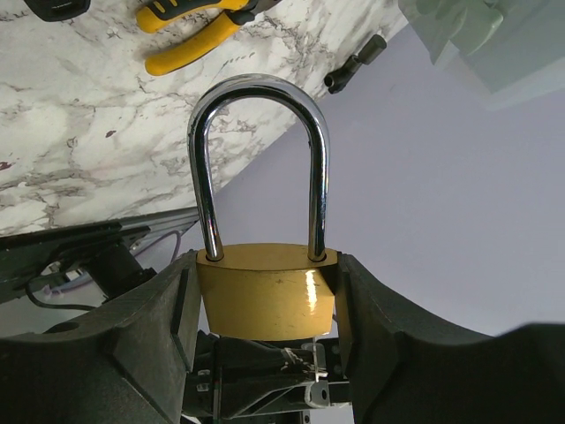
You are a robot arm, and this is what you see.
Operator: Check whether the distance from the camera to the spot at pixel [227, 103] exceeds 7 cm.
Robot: Yes.
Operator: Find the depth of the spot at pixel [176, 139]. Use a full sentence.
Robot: Along the camera's viewing axis, the spot at pixel [176, 139] is 38.6 cm out.
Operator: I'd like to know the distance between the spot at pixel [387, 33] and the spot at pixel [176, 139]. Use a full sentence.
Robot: As the crow flies, the spot at pixel [387, 33] to the spot at pixel [176, 139] is 45.2 cm.
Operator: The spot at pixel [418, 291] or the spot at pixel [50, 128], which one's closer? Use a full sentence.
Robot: Of the spot at pixel [50, 128] and the spot at pixel [418, 291], the lower depth value goes to the spot at pixel [50, 128].
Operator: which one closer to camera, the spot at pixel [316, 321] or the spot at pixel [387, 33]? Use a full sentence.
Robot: Comparing the spot at pixel [316, 321] and the spot at pixel [387, 33], the smaller distance from the camera belongs to the spot at pixel [316, 321].
